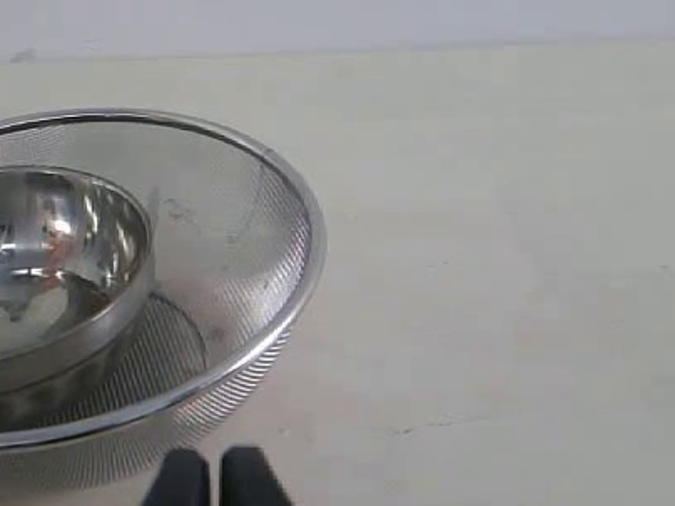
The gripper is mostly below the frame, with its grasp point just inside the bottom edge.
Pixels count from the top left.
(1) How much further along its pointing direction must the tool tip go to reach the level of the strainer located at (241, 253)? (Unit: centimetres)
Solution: Around 22.9 cm to go.
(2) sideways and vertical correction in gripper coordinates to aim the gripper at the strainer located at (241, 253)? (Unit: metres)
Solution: Shift 0.011 m to the right and 0.036 m down.
